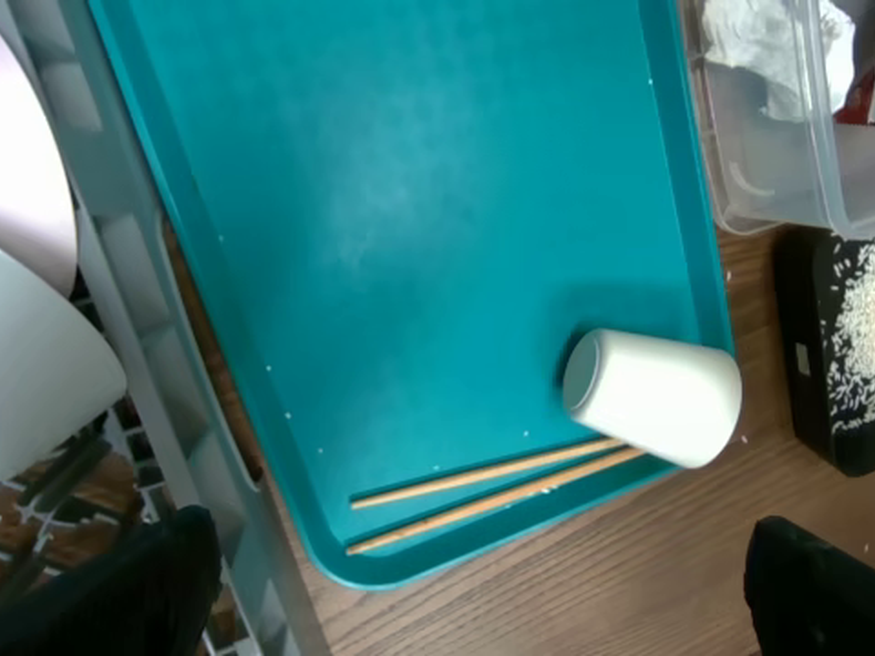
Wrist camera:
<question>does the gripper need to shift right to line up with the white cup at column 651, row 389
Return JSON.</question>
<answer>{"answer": true}</answer>
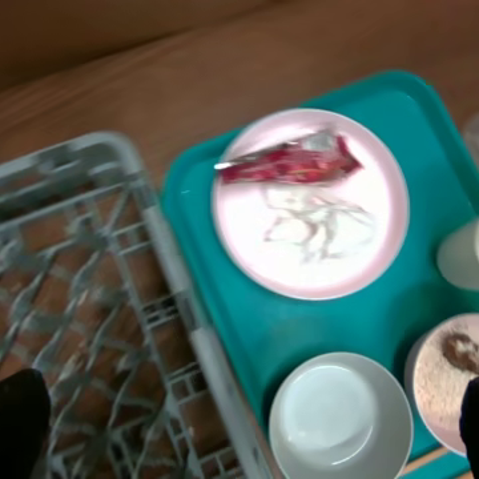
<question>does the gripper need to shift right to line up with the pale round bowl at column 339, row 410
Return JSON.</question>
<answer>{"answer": true}</answer>
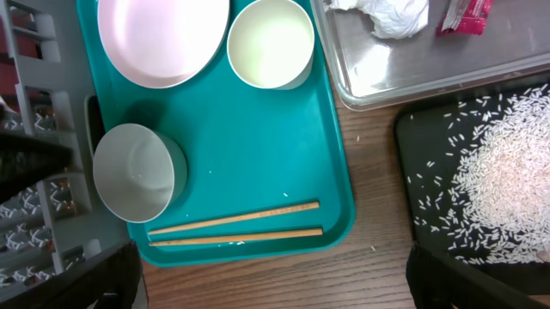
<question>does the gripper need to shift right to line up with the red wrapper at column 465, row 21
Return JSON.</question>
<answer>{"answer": true}</answer>
